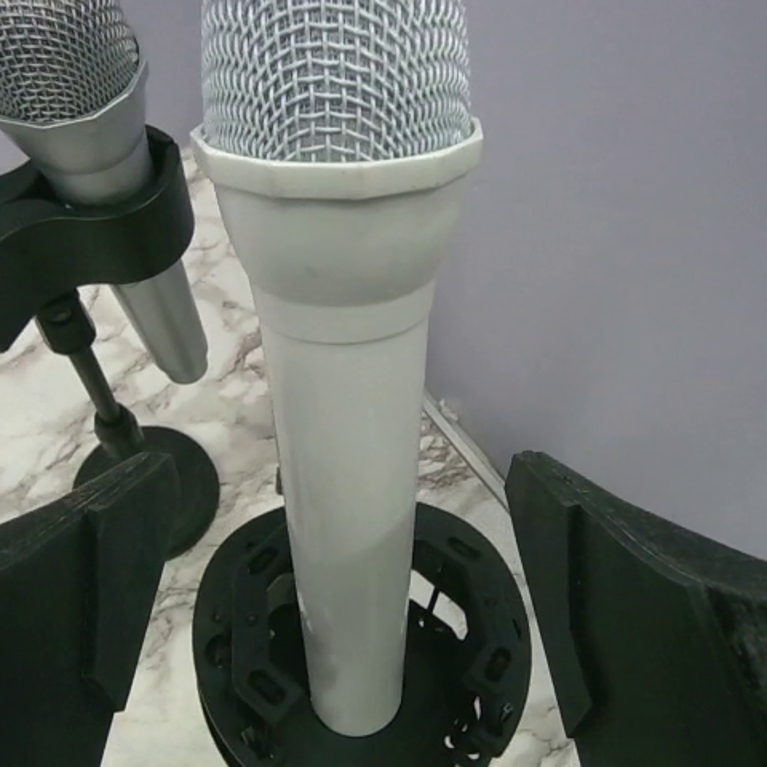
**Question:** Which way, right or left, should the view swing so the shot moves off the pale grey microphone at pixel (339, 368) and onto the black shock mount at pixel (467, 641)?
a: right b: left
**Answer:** a

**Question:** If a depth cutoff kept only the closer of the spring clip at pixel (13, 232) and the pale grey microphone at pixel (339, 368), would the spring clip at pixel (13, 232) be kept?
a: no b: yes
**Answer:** a

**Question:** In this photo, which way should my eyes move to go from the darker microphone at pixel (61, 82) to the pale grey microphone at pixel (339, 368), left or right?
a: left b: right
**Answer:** b

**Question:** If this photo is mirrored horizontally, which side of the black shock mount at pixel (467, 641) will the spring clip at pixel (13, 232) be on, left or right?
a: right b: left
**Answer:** a

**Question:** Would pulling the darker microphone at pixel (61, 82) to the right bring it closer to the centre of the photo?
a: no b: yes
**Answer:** b

